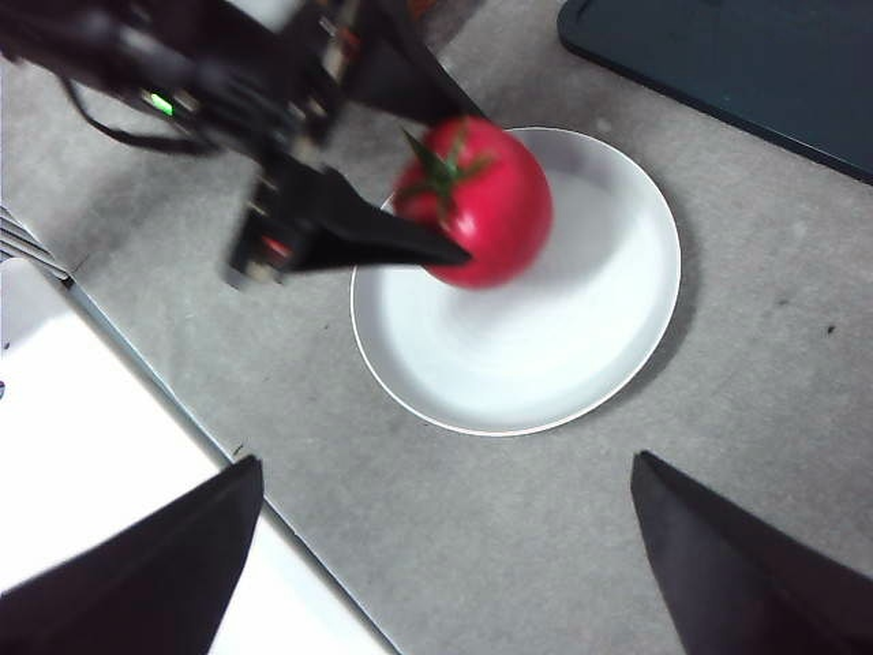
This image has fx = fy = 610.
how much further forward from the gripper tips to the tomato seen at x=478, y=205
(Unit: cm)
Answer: about 17.4 cm
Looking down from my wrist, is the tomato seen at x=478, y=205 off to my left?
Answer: no
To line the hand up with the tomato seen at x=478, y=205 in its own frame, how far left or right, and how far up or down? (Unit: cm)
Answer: right: 1.3 cm, then up: 2.3 cm
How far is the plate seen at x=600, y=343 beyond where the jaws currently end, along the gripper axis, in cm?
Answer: about 19.6 cm
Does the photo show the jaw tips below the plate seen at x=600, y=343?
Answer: yes
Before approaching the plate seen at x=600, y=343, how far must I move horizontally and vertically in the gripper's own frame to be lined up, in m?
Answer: right: 0.081 m, then down: 0.054 m
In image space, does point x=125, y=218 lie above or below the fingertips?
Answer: above
